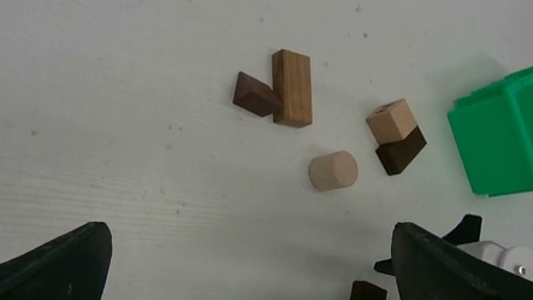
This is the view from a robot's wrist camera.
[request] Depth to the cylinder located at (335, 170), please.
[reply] Approximately 37.3 centimeters.
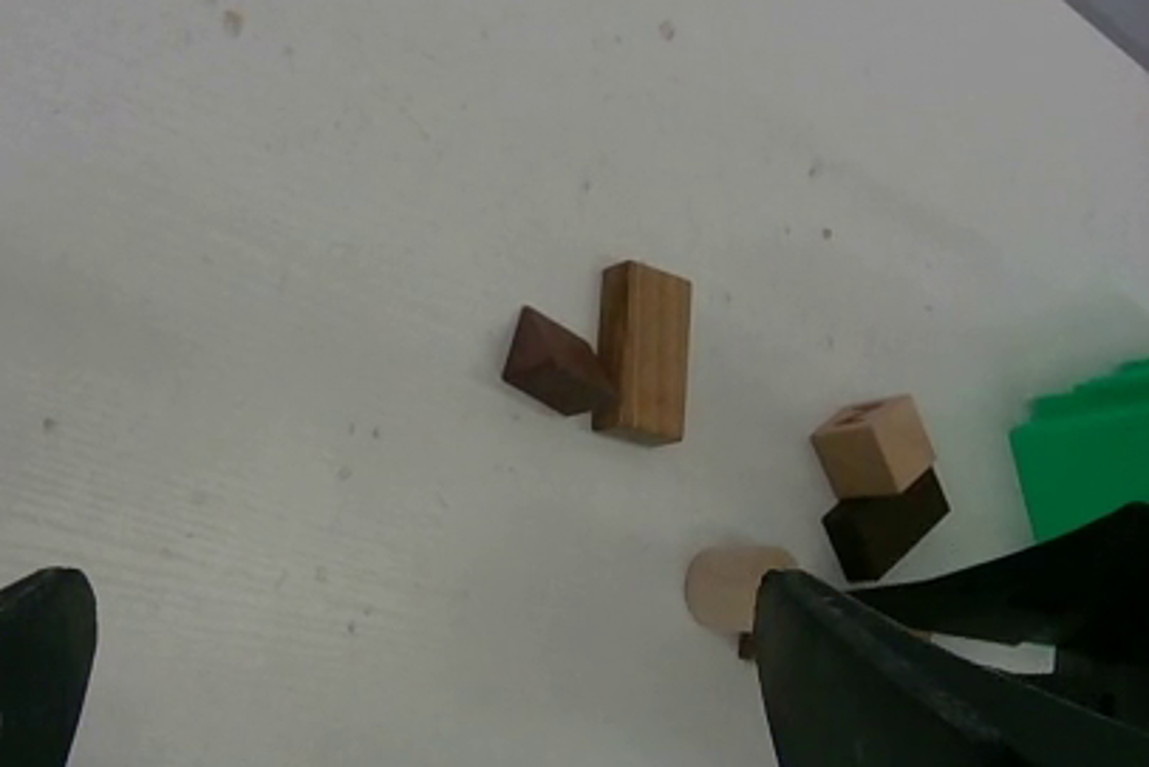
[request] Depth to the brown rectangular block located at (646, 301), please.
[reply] Approximately 37.8 centimeters.
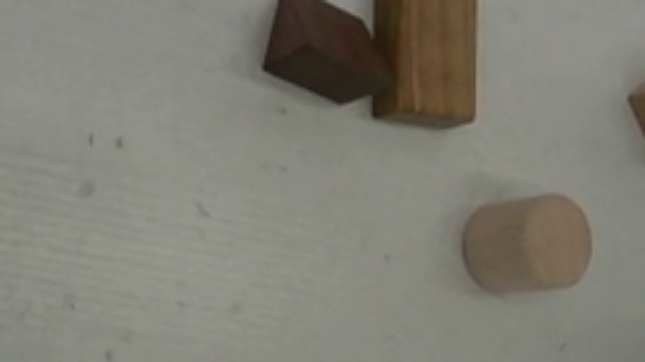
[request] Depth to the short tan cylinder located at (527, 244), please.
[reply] Approximately 31.3 centimeters.
